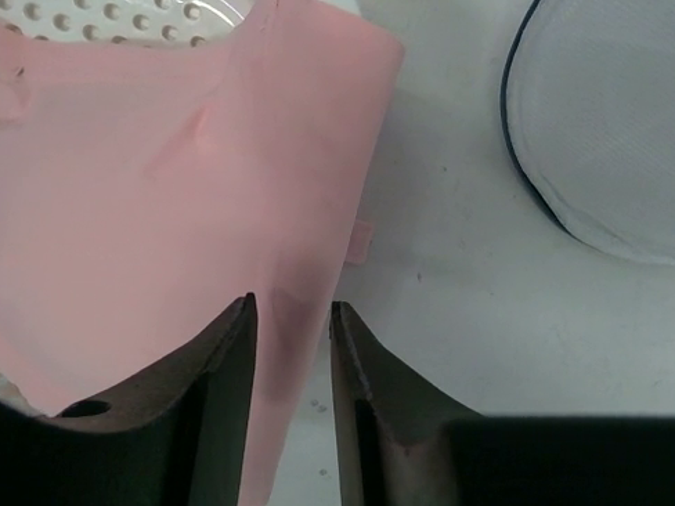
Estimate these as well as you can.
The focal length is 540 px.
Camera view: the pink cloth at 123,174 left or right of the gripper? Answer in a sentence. Pretty sure it's left.
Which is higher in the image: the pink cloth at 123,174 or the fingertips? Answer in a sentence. In the image, the pink cloth at 123,174 appears higher than the fingertips.
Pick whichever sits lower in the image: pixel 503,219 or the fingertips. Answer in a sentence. In the image, the fingertips appear lower than pixel 503,219.
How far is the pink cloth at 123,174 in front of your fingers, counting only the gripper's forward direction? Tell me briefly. The pink cloth at 123,174: 7.9 centimetres.
